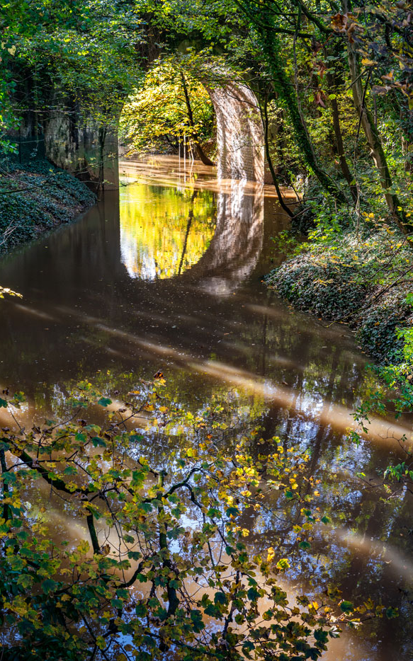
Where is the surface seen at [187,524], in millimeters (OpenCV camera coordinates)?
(-162, 1644, 4776)

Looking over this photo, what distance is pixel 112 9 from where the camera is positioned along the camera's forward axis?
15.0 m

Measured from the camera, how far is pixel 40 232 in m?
15.8

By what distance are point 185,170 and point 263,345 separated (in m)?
27.8

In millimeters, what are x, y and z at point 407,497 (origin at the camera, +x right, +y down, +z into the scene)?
(1880, 1566, 5305)

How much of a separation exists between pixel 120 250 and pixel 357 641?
12039mm

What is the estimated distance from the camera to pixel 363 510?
16.7ft

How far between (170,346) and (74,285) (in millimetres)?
3839

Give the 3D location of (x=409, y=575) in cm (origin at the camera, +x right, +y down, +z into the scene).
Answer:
(156, 188, 435)

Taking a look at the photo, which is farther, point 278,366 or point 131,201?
point 131,201

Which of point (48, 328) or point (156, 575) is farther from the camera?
point (48, 328)

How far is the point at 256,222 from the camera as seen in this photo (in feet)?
62.1

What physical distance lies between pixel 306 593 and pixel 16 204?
538 inches

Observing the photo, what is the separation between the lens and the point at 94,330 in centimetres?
918

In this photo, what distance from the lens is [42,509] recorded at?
16.0 ft

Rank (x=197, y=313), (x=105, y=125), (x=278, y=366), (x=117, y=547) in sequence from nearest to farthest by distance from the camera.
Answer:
1. (x=117, y=547)
2. (x=278, y=366)
3. (x=197, y=313)
4. (x=105, y=125)

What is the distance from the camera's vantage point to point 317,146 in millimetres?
16450

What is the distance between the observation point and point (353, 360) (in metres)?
8.30

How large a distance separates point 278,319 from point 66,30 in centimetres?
809

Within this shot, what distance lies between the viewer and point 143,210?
20399mm

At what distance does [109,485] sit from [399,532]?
2667mm

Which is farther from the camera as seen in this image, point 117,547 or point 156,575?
point 117,547

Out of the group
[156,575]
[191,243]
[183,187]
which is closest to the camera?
[156,575]
